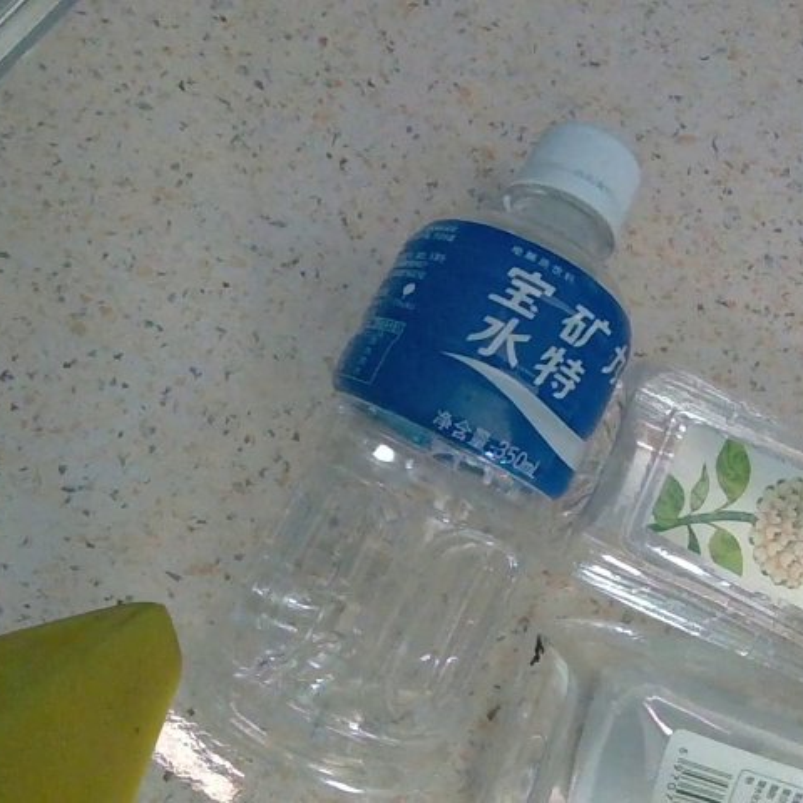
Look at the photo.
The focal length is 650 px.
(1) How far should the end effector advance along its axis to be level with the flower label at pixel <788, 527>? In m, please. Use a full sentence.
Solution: The gripper's remaining advance to be level with the flower label at pixel <788, 527> is 0.051 m.
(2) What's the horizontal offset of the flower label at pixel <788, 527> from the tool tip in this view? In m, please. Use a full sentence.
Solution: For the fingers to line up with the flower label at pixel <788, 527>, the hand should shift 0.066 m to the right.
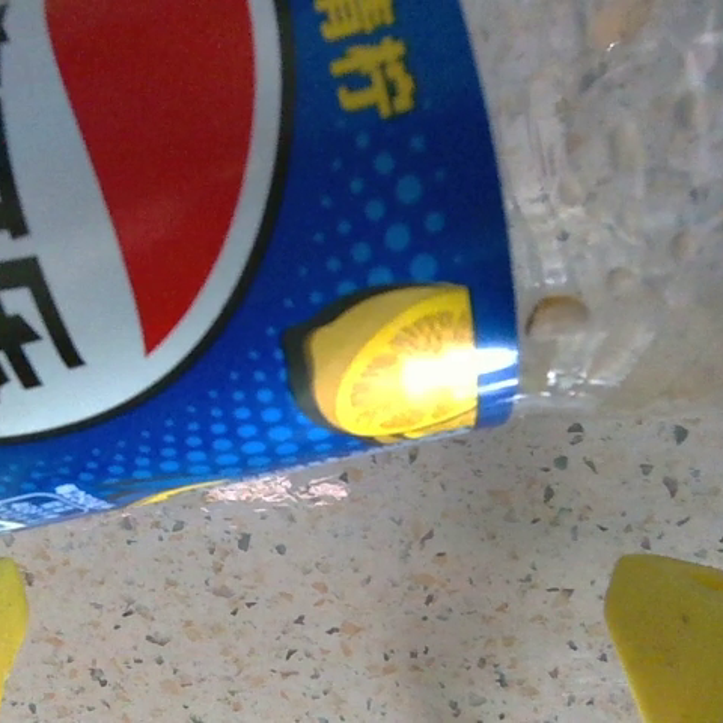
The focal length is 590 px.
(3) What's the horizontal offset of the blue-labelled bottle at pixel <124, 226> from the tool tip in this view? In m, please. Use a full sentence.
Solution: For the fingers to line up with the blue-labelled bottle at pixel <124, 226>, the hand should shift 0.014 m to the left.
